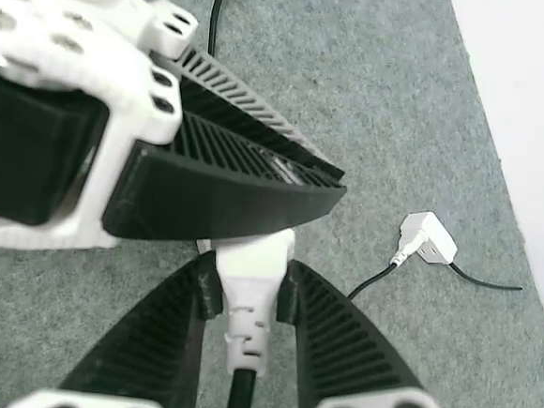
[request] For this photo, is the white plug at pixel (x=246, y=314) or the spot at (x=539, y=238) closer to the camera?
[reply] the white plug at pixel (x=246, y=314)
[request] How much farther than the spot at (x=332, y=196) is the spot at (x=275, y=43) from the camera? (Unit: centimeters)
[reply] 23.4 cm
[request] How far off is the spot at (x=264, y=354) from whoever took this picture? (Unit: centimeters)
[reply] 11.9 cm
[request] Distance of the spot at (x=342, y=291) from the lens? (Unit: centimeters)
[reply] 35.2 cm
[request] How far is the spot at (x=140, y=66) from where the picture was taken? (Unit: centimeters)
[reply] 8.5 cm
